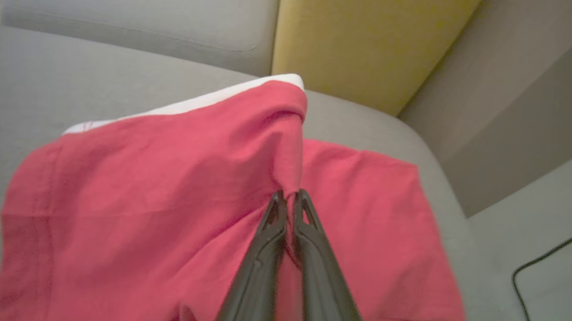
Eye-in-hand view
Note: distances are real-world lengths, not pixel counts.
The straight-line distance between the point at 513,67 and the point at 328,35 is 0.281 m.
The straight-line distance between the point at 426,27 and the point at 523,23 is 0.130 m.
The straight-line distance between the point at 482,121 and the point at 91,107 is 0.527 m.
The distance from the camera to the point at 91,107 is 0.235 m.
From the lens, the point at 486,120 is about 0.341 m away.
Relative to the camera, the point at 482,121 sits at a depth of 0.345 m.
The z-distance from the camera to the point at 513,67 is 0.314 m.
